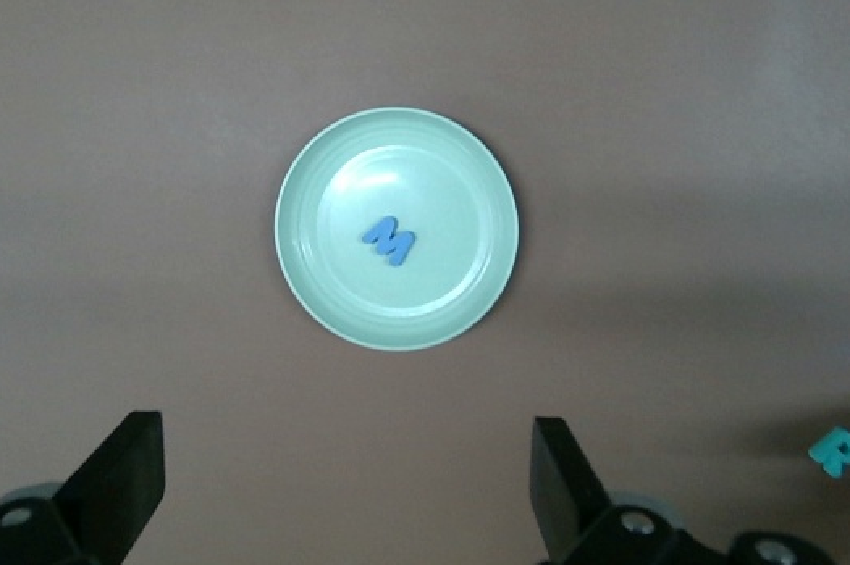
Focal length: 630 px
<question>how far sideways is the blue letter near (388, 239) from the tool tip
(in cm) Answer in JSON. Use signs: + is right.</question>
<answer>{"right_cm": 1}</answer>
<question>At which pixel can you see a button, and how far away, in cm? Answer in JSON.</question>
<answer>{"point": null, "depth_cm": null}</answer>
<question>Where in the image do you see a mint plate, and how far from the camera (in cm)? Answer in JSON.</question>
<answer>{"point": [333, 286], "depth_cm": 54}</answer>
